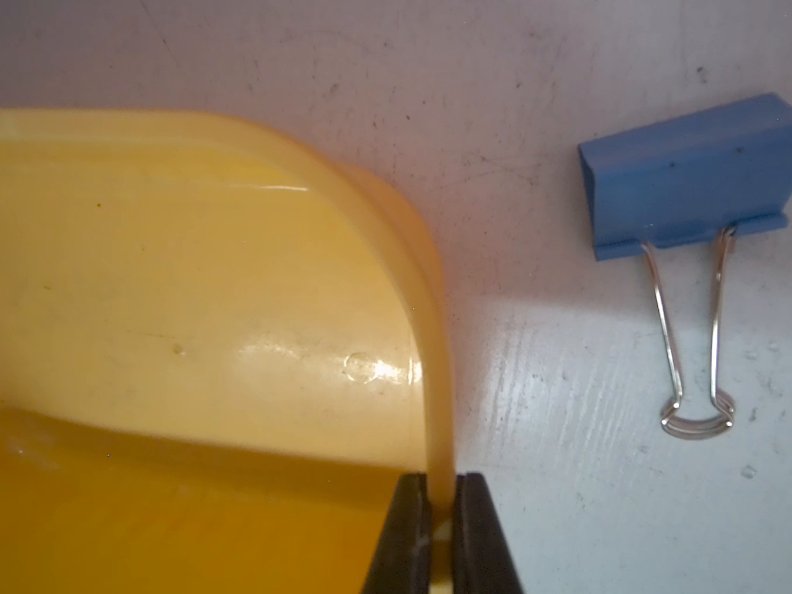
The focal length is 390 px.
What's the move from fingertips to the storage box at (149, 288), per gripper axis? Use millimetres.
123 mm to the left; 13 mm up; 75 mm forward
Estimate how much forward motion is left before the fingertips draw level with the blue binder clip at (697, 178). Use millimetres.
37 mm
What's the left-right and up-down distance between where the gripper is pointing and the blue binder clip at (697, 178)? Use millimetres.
60 mm to the right; 63 mm up
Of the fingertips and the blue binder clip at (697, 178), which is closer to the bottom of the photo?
the fingertips
